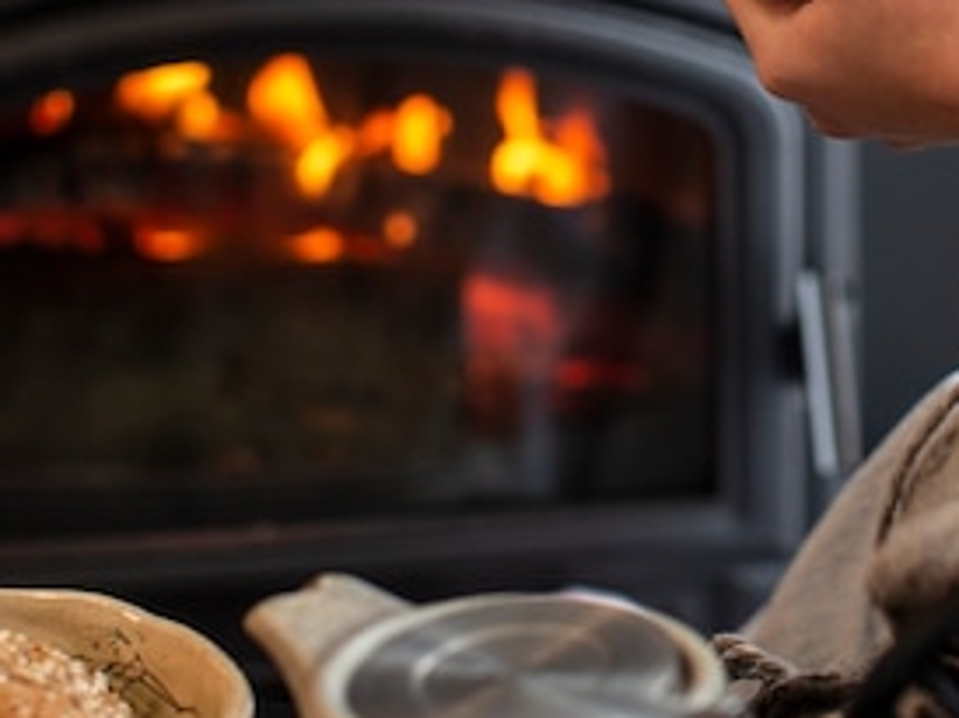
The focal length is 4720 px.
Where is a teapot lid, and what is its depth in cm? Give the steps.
Position in the image: (523, 674)
Endpoints: (348, 684), (684, 667)
Size in pixels = sqrt((684 - 348)^2 + (684 - 667)^2) = 336 px
Real size: about 7.8 cm
Distance = focal length * real size / size in pixels = 4720 * 7.8 / 336 = 109.6 cm
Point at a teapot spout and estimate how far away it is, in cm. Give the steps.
Position in the image: (316, 625)
Endpoints: (267, 649), (383, 590)
Size in pixels = sqrt((383 - 267)^2 + (649 - 590)^2) = 130 px
Real size: about 3.1 cm
Distance = focal length * real size / size in pixels = 4720 * 3.1 / 130 = 112.6 cm
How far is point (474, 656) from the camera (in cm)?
109.6
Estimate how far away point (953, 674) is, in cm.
113.9
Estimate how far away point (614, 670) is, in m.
1.087
